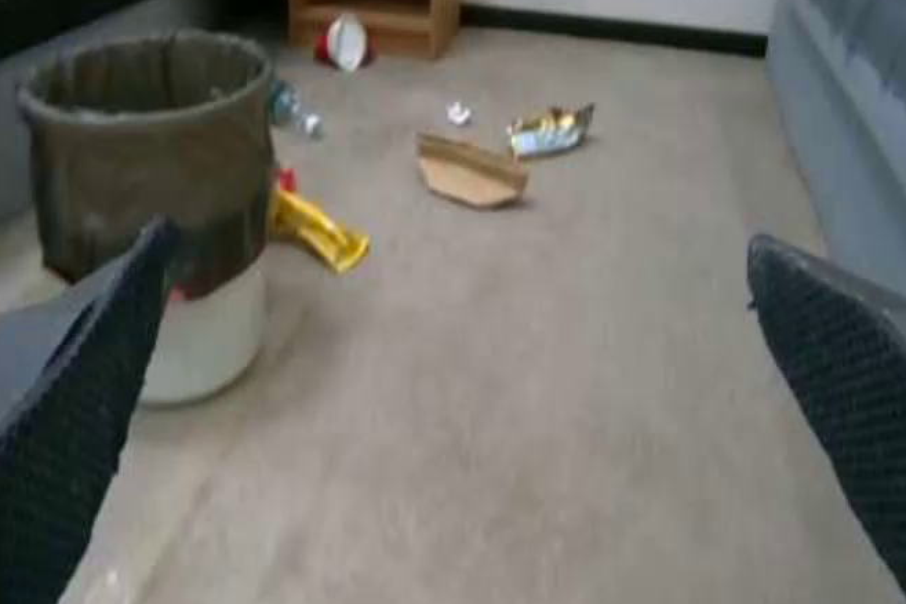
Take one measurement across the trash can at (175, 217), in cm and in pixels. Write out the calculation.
Real size ≈ 22.5 cm
Opposite edges: (40, 237), (268, 204)
Size in pixels = √((268 - 40)² + (237 - 204)²) = 230 px
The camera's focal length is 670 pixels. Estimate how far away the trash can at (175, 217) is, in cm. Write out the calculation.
Distance from the camera = focal length × real size / size in pixels = 670 × 22.5 / 230 = 65.5 cm
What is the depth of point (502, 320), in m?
0.86
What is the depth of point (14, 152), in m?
1.02
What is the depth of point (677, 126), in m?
1.37
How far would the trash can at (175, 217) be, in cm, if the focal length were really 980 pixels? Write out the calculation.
Distance from the camera = focal length × real size / size in pixels = 980 × 22.5 / 230 = 95.9 cm
